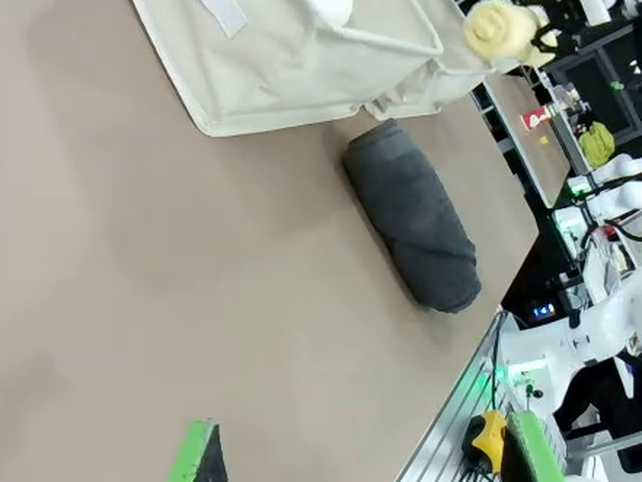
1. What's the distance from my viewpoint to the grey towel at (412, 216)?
About 20.4in.
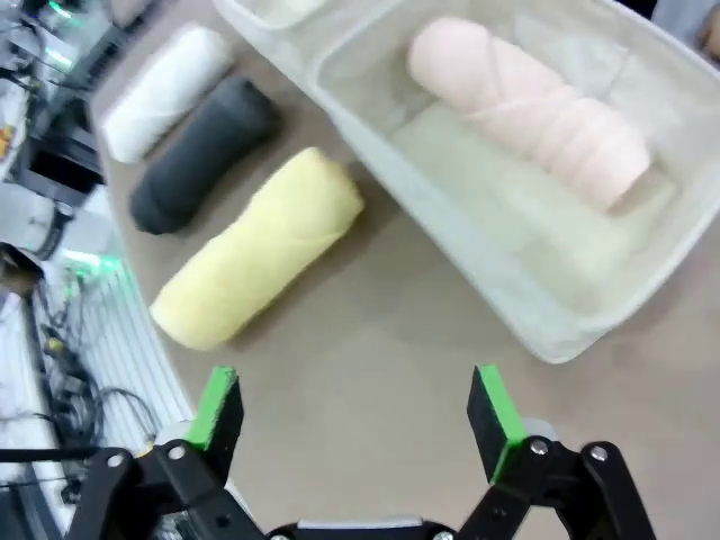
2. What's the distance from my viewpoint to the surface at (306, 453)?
About 13.7in.
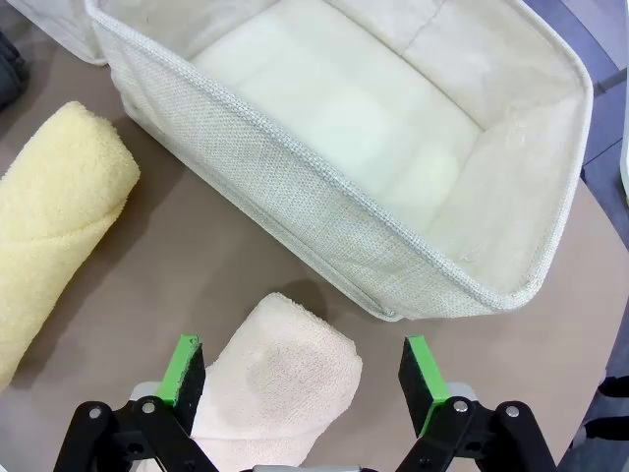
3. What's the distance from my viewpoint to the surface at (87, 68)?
About 9.2in.
